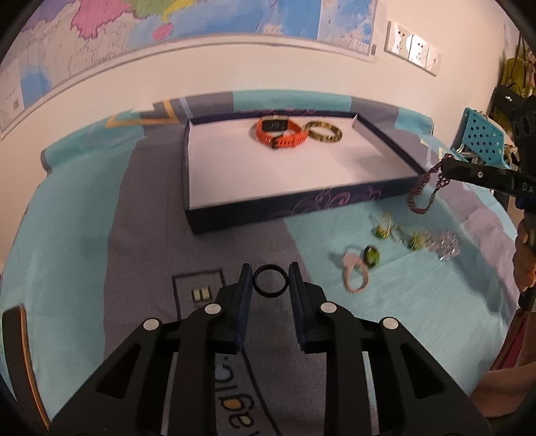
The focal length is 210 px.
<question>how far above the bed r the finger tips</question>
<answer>19 mm.</answer>
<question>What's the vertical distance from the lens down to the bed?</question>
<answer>141 mm.</answer>
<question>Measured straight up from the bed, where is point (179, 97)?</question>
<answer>41 mm.</answer>
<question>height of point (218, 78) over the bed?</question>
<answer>66 mm.</answer>
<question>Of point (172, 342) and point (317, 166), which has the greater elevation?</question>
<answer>Point (172, 342).</answer>
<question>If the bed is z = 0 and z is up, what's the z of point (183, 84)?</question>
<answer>63 mm.</answer>
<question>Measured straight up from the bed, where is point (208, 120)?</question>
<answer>21 mm.</answer>
